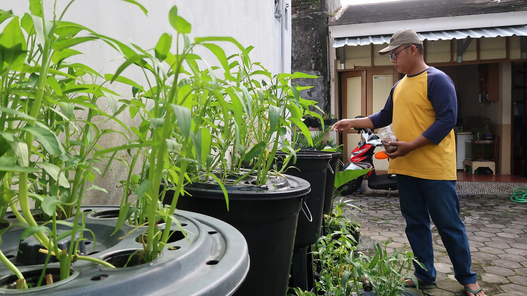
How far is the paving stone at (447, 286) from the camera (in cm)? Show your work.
Edge pixels: (436, 281), (462, 286)
True size ≈ 19.1 cm
Size in the image = sqrt((462 - 436)^2 + (286 - 281)^2) = 26 px
Focal length ≈ 380 px
Depth = focal length * true size / size in the image = 380 * 19.1 / 26 = 279.2 cm
